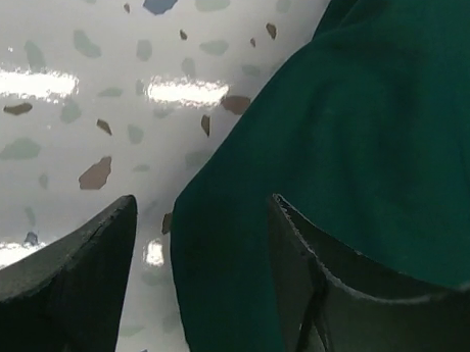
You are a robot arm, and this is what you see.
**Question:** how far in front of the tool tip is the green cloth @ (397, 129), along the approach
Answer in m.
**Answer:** 0.046m.

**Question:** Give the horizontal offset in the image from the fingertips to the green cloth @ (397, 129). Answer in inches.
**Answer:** Right by 3.6in.

